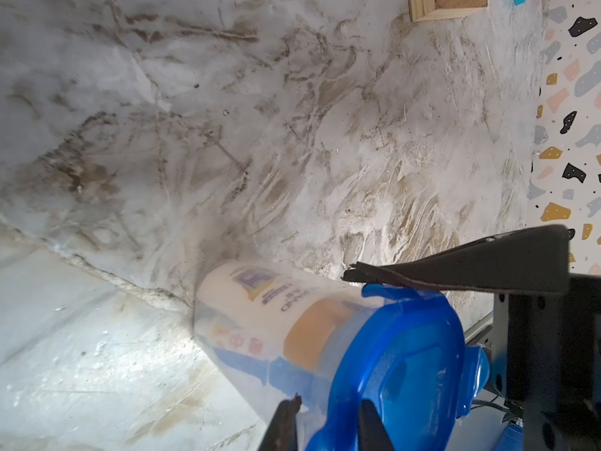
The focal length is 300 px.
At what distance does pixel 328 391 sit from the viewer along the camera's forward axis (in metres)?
0.087

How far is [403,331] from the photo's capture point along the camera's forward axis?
0.325 feet

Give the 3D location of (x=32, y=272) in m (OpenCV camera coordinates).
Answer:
(-0.127, 0.022, 0.159)

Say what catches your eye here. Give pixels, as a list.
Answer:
- clear container (237,369)

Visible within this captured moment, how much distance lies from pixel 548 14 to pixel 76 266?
0.901m

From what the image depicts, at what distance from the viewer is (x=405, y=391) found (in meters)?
0.111

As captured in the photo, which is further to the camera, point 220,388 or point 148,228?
point 220,388

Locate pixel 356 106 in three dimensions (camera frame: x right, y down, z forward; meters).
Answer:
(0.052, -0.101, 0.281)

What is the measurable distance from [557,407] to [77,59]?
0.819ft

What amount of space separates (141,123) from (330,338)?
0.153m

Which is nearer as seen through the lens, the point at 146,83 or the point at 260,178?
the point at 146,83

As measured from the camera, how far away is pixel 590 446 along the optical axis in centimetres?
8.2

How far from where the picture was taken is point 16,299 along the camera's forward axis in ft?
0.513

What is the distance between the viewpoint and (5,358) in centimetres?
15.5

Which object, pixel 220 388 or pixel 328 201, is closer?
pixel 220 388

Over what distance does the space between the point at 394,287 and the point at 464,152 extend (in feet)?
1.257

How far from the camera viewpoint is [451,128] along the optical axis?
390 mm

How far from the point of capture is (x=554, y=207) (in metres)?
0.628
